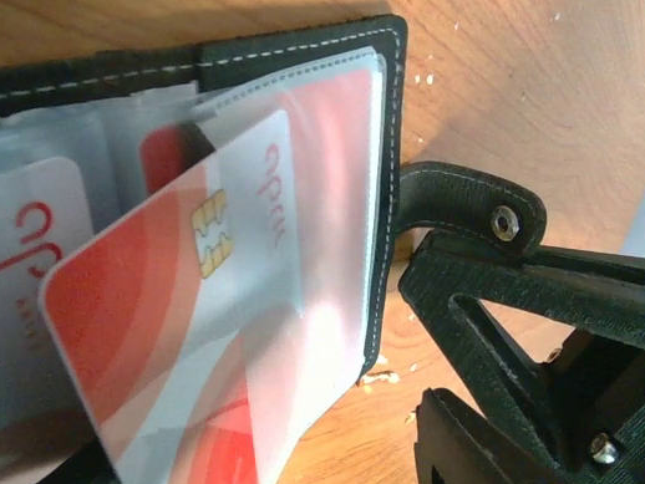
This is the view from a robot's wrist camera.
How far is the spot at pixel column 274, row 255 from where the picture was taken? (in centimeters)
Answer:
9.6
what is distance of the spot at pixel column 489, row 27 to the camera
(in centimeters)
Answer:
15.2
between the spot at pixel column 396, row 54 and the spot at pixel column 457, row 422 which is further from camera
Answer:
spot at pixel column 396, row 54
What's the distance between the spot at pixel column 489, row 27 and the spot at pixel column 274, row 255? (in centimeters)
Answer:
10.7
